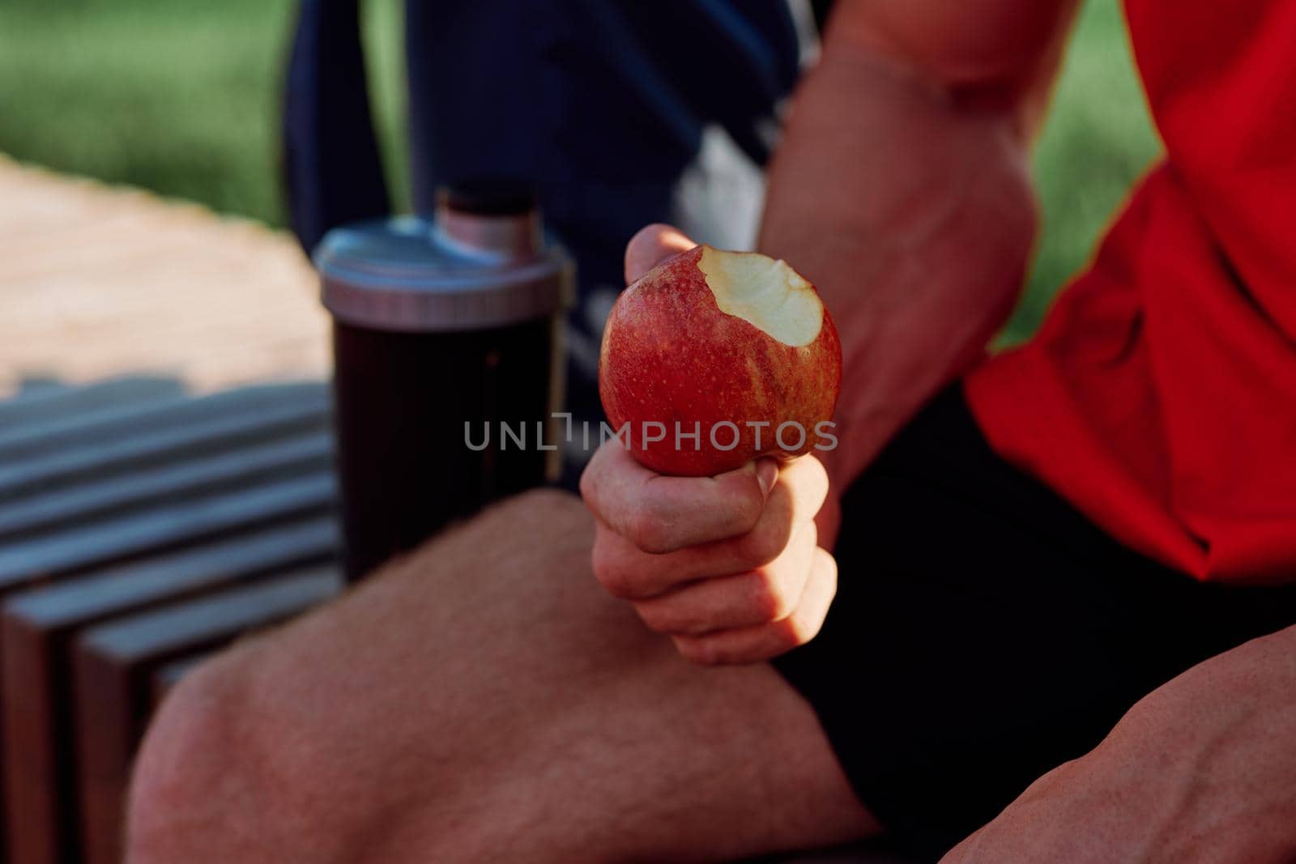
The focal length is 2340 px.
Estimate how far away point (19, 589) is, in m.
1.055
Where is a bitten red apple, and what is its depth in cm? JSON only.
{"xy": [718, 363], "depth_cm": 70.7}
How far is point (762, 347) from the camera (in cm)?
70.7
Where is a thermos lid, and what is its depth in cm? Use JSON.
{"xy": [446, 266], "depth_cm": 97.5}
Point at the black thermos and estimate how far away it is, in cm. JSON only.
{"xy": [444, 362], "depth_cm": 98.3}
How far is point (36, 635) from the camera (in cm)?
101.9
